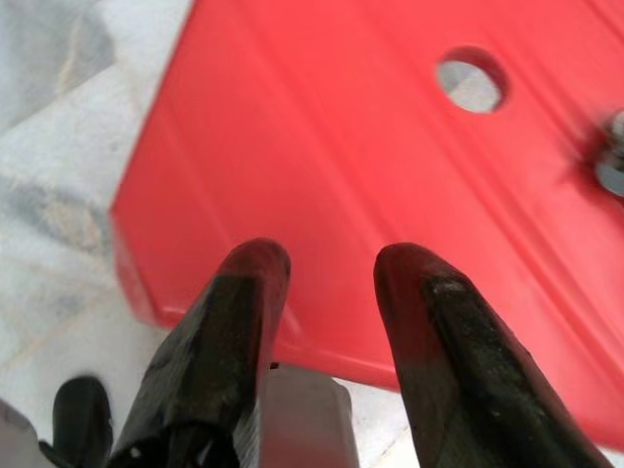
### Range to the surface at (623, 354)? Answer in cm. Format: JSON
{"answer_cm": 15.2}

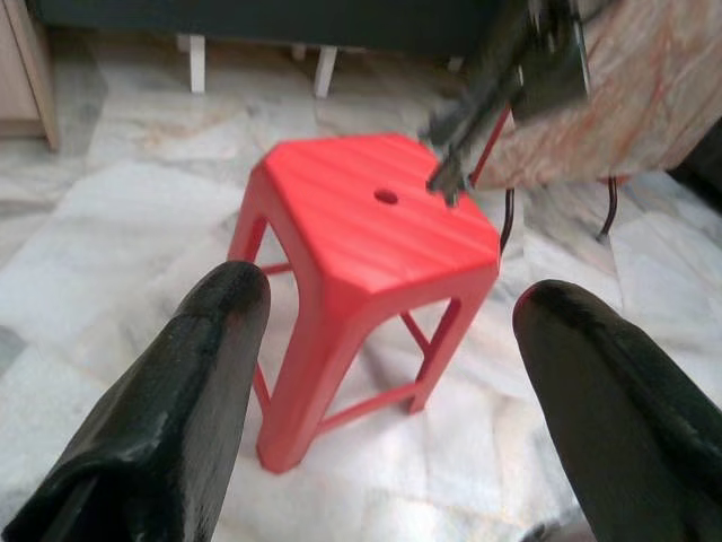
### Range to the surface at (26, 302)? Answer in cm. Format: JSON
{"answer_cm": 82.6}

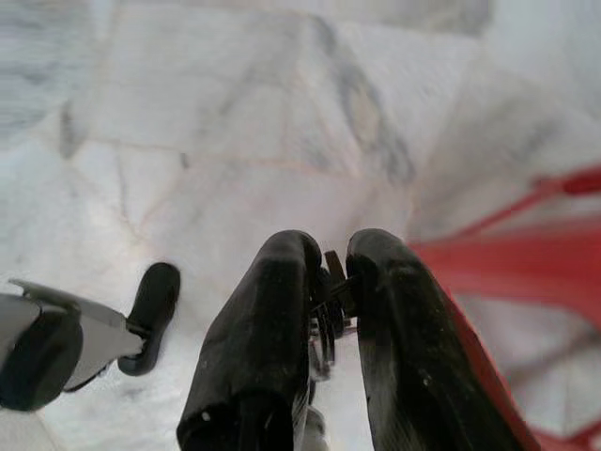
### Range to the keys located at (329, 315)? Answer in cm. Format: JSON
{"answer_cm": 8.6}

